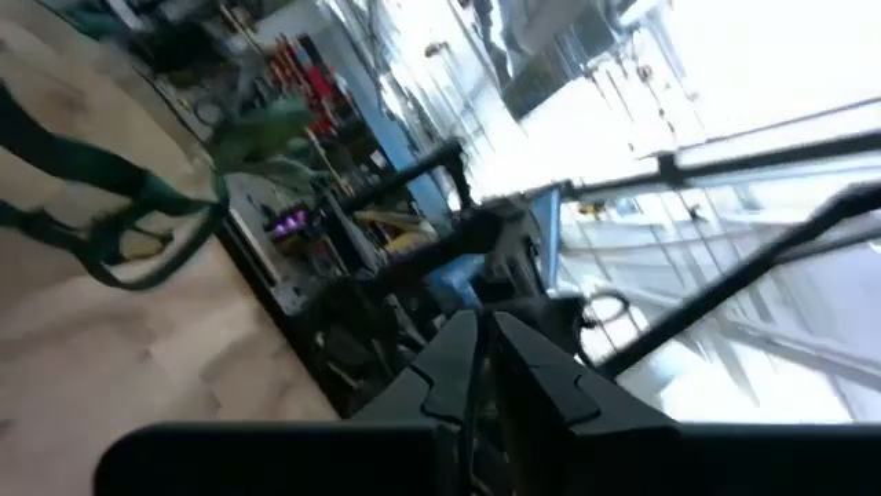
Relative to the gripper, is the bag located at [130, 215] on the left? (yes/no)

Yes

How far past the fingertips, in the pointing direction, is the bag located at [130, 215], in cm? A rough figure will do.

12

